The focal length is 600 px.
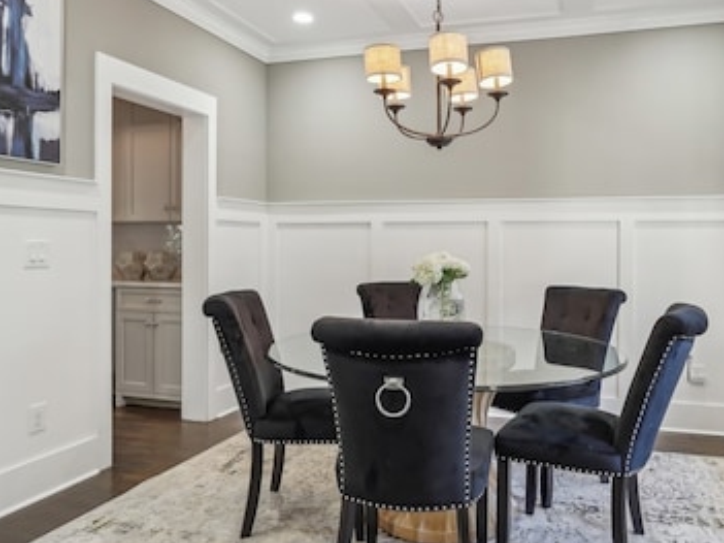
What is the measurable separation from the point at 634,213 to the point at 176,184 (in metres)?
3.46

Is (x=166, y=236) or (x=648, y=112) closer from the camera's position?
(x=648, y=112)

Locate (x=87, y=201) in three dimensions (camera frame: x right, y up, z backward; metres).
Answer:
(-1.38, 0.37, -3.24)

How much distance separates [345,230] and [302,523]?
7.87 ft

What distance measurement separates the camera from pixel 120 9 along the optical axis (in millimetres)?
3408

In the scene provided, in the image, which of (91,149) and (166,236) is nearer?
(91,149)

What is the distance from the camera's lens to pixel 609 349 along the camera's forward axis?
8.47 feet

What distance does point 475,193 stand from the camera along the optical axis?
4228 mm

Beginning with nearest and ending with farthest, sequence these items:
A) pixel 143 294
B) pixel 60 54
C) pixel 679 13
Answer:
pixel 60 54 < pixel 679 13 < pixel 143 294

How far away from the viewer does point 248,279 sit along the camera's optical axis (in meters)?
4.65

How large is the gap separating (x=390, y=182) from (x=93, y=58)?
6.78 feet

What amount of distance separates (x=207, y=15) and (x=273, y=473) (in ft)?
9.50

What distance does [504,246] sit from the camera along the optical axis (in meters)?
4.16

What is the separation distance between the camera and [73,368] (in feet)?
10.6

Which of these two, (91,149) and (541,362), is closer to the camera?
(541,362)

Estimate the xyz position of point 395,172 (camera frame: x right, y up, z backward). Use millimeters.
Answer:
(260, 740, -4451)

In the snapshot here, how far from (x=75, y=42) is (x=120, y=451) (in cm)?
226

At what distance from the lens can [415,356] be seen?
1770 mm

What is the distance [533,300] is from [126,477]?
2646 millimetres

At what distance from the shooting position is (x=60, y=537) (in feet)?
8.65

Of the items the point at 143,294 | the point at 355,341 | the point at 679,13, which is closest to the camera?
the point at 355,341

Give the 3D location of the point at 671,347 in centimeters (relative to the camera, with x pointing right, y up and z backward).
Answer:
(104, -25, -194)

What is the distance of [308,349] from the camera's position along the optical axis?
8.86ft
